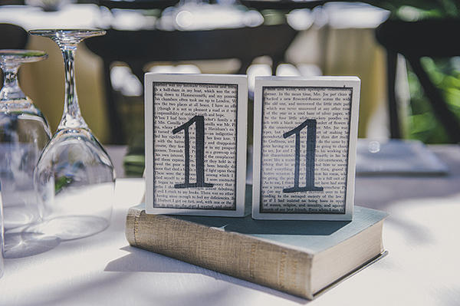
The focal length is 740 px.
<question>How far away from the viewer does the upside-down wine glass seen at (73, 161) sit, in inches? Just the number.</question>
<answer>29.9</answer>
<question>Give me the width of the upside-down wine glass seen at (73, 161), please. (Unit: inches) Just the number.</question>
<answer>3.0</answer>
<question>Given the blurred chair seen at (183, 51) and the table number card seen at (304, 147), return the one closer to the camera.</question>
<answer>table number card</answer>
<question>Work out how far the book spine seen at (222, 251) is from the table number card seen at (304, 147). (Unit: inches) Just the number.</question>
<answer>4.7</answer>
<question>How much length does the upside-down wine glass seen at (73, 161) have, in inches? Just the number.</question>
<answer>8.4</answer>
